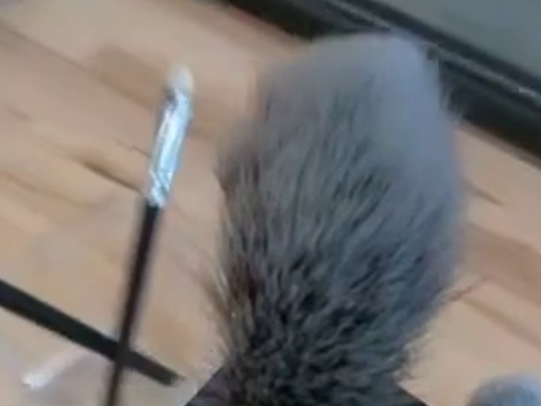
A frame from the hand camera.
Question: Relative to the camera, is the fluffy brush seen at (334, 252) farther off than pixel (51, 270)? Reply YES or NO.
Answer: NO

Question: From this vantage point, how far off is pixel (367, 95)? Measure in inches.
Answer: The camera is 3.0 inches from pixel (367, 95).

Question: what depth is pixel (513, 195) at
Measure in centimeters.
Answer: That's 33.1 centimeters.

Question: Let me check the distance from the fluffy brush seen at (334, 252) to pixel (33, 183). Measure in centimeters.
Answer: I get 23.4 centimeters.

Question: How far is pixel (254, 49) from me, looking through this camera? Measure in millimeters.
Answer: About 358 millimeters.

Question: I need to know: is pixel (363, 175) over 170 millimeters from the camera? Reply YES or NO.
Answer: NO

